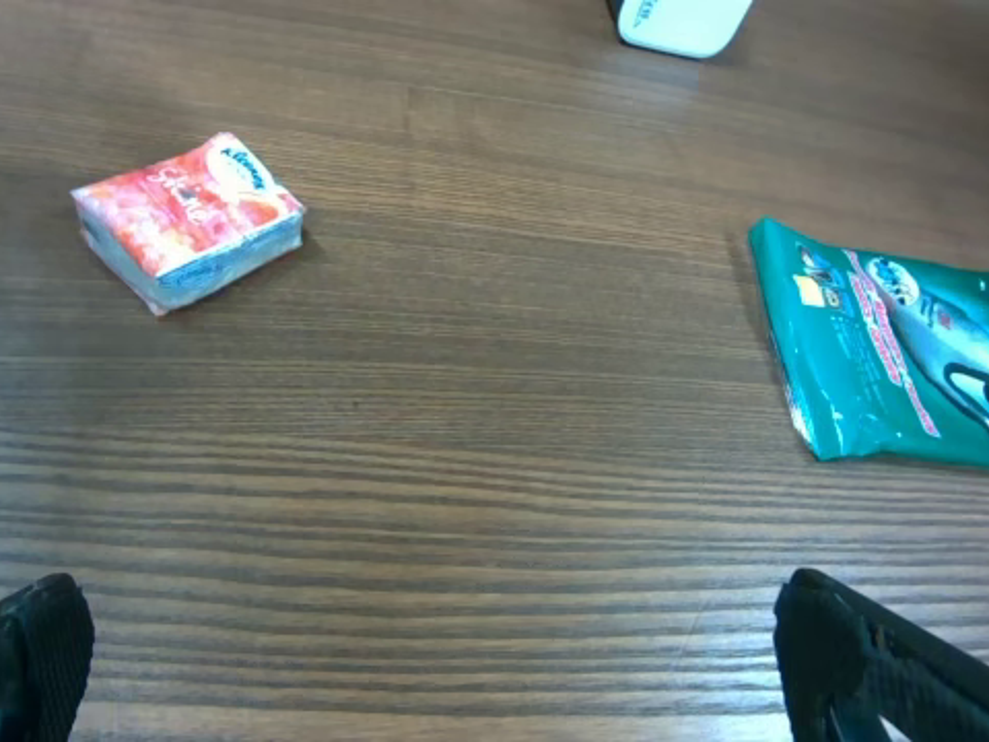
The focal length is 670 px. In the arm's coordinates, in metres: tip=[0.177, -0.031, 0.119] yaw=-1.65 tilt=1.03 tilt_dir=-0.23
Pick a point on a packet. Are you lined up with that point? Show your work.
Packet: pixel (936, 353)
Spot straight below the gripper: (325, 701)
Error right in the image ≈ 0.303 m
Error up in the image ≈ 0.175 m
Image right, in the arm's axes = (cos(yaw), sin(yaw)) = (cos(-1.65), sin(-1.65)) = (-0.079, -0.997)
Image up, in the arm's axes = (-sin(yaw), cos(yaw)) = (0.997, -0.079)
Move = error right · image right + error up · image up = 0.303 · (-0.079, -0.997) + 0.175 · (0.997, -0.079) = (0.151, -0.316) m
New position = tip + move = (0.177, -0.031) + (0.151, -0.316) = (0.328, -0.347) m
Distance to move = √(0.151² + (-0.316)²) = 0.350 m
Lined up (within 0.02 m)? 0.350 ≥ 0.02, so no
